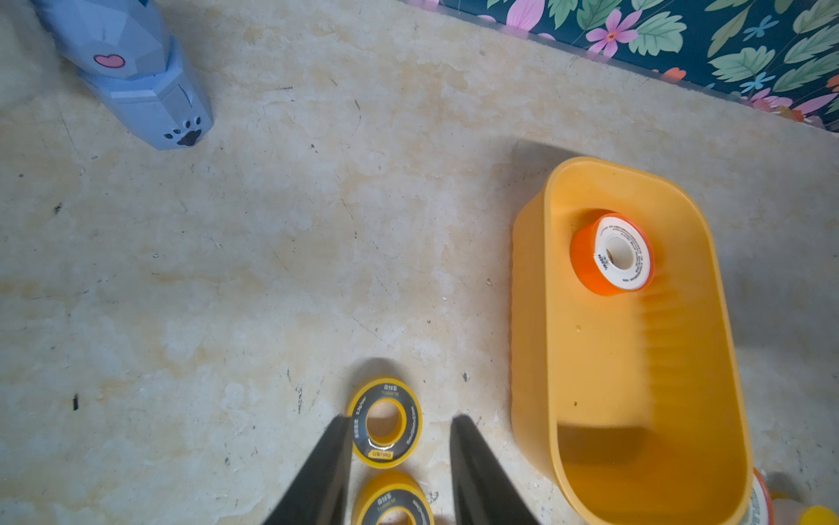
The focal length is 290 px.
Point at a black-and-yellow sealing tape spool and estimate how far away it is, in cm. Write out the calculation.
Location: (391, 493)
Endpoints: (358, 498), (424, 498)
Apparent span = 424 - 358 = 66 px
Physical span: about 4.5 cm
Depth = focal length * physical span / apparent span = 290 * 4.5 / 66 = 19.8 cm
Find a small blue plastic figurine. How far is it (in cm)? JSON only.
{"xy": [115, 39], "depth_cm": 16.0}
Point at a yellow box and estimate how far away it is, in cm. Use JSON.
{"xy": [630, 425], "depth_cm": 25.6}
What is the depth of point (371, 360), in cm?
22.9
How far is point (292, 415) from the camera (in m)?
0.21
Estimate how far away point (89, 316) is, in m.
0.20
